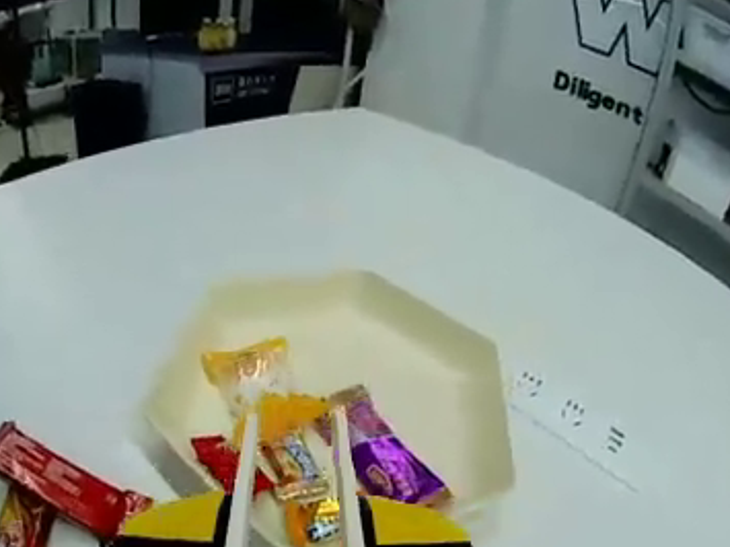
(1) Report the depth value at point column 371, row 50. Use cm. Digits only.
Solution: 237.6
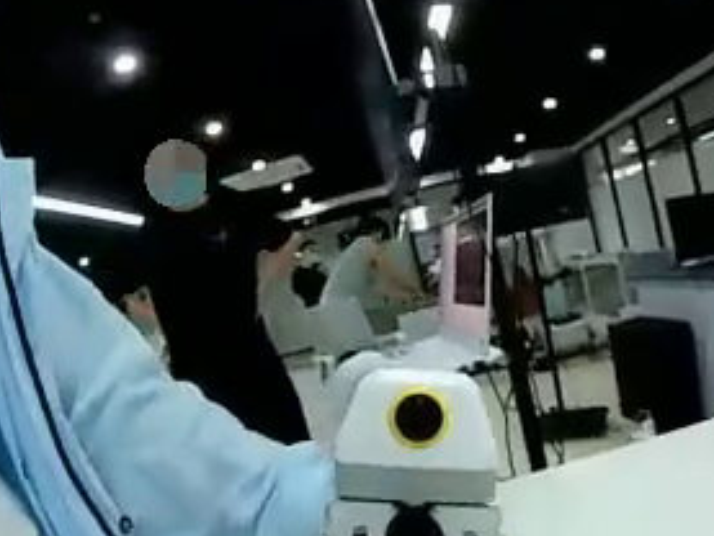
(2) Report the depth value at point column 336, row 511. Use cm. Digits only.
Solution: 23.4
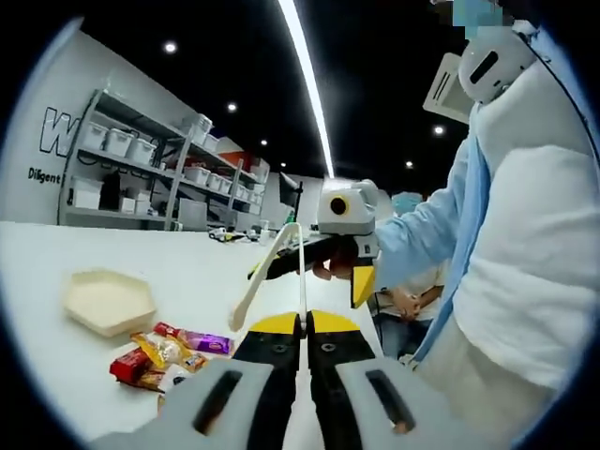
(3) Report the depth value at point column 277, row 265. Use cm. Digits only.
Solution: 25.2
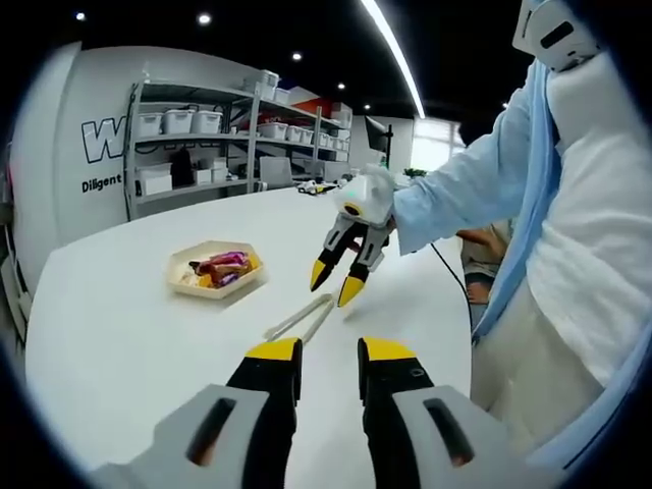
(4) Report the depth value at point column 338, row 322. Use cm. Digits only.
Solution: 31.9
